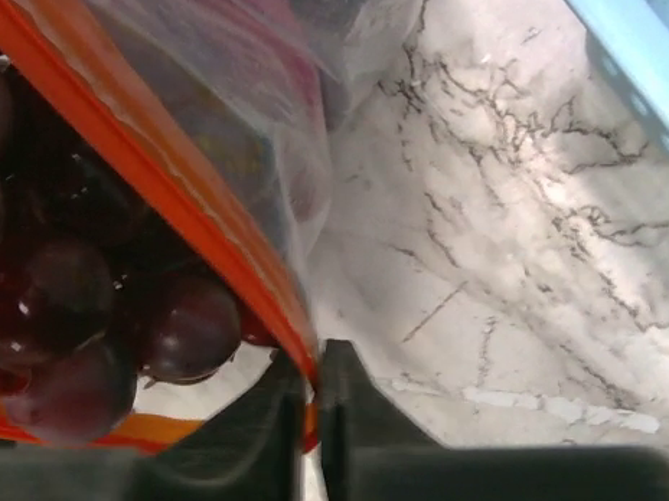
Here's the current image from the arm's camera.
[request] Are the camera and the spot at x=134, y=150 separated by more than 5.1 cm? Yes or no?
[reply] yes
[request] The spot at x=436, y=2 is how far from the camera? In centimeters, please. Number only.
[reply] 21.2
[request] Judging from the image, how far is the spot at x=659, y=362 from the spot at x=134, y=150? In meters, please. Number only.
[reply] 0.173
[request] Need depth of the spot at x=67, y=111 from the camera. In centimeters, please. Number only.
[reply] 7.8
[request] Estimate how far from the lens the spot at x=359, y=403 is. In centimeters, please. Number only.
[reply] 9.6
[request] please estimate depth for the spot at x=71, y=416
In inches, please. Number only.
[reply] 4.0
